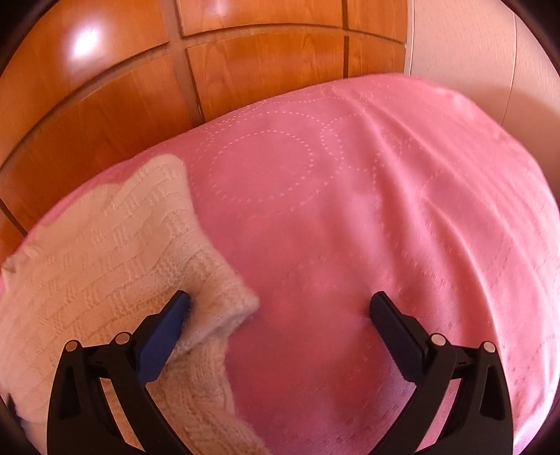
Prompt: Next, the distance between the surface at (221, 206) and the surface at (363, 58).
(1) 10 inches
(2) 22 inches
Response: 2

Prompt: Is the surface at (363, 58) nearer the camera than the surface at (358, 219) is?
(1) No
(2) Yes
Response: 1

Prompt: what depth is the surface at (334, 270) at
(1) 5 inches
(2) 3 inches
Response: 1

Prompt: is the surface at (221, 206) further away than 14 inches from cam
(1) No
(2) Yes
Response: 1

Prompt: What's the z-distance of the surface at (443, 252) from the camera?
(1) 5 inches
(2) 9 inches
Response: 1

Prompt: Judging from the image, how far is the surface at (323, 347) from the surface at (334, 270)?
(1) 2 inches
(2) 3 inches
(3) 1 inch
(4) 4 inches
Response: 1

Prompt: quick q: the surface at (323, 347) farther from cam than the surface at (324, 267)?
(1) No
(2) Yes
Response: 1

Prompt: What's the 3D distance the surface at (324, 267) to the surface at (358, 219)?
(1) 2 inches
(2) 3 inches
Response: 1

